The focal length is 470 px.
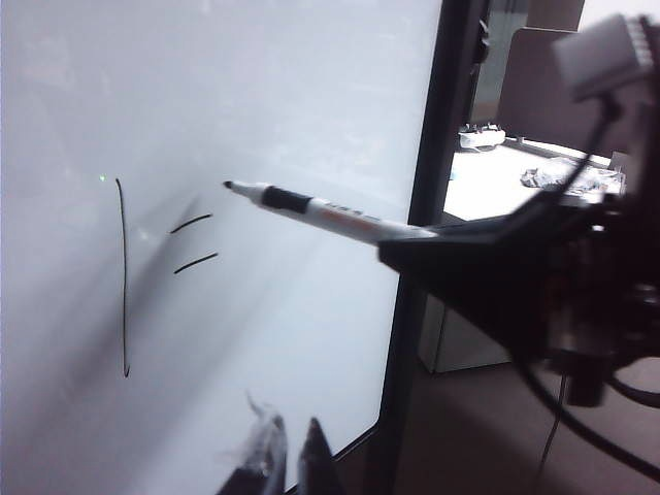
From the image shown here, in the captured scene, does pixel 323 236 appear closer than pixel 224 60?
No

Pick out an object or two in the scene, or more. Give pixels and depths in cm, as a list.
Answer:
- white table (516, 175): 124.4 cm
- marker pen (330, 216): 24.5 cm

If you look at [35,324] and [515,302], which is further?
[35,324]

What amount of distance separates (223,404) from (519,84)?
1.45m

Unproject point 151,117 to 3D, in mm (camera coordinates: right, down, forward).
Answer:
(-99, -69, 248)

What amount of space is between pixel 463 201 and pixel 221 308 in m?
0.84

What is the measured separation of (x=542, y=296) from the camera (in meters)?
0.18

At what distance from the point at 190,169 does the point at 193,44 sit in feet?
0.22

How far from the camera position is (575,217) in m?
0.19

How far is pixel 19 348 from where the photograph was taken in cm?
24.3

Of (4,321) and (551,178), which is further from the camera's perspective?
(551,178)

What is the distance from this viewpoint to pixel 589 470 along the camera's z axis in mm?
1317

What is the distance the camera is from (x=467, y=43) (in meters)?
0.39

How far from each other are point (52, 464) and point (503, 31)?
5.269 ft

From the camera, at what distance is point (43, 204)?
0.744ft

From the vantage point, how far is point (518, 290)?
190mm

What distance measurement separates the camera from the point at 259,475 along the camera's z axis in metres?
0.08

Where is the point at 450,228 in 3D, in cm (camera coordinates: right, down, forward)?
(5.4, -1.0, 22.8)
